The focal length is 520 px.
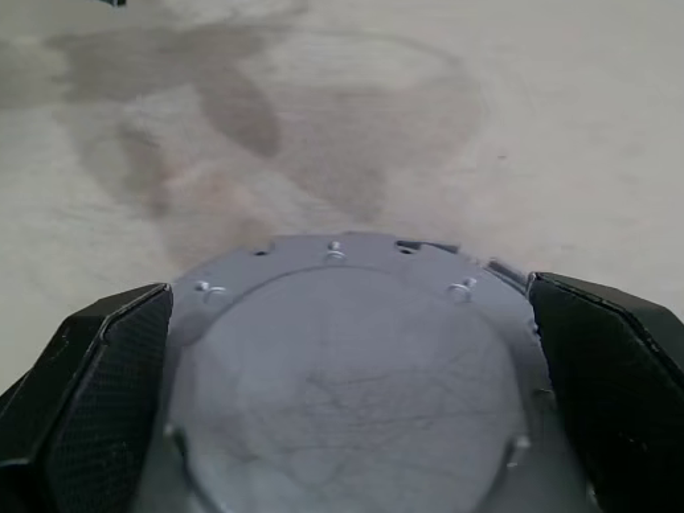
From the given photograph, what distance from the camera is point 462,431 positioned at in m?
0.081

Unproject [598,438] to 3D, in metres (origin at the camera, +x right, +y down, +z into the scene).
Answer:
(0.037, 0.027, 0.078)

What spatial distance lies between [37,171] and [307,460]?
16.8cm

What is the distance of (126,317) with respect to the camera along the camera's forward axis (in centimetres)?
7.8

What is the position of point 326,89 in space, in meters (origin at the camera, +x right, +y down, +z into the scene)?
(-0.007, -0.073, 0.228)

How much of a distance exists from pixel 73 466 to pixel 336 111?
0.182 metres

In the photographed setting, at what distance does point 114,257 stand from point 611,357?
0.462 ft

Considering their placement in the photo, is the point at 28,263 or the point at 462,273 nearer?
the point at 462,273

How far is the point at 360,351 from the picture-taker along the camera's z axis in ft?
0.296

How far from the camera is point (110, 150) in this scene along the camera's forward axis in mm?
197

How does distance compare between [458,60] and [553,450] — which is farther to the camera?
[458,60]

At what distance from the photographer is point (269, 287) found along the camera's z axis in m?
0.101

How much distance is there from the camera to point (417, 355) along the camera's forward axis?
9.0cm

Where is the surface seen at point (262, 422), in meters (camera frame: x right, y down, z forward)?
(-0.012, 0.026, 0.080)

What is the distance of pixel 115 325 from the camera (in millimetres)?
74

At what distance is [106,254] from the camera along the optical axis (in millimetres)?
163

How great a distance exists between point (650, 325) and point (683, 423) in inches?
0.56

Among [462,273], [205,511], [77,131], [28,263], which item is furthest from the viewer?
[77,131]

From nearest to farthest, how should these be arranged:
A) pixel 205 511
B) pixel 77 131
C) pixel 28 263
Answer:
pixel 205 511
pixel 28 263
pixel 77 131

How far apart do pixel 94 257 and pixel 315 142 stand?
0.304ft

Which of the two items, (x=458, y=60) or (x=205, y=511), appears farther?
(x=458, y=60)

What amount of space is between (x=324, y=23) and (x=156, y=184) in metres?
0.134

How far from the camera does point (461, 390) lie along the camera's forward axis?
86mm
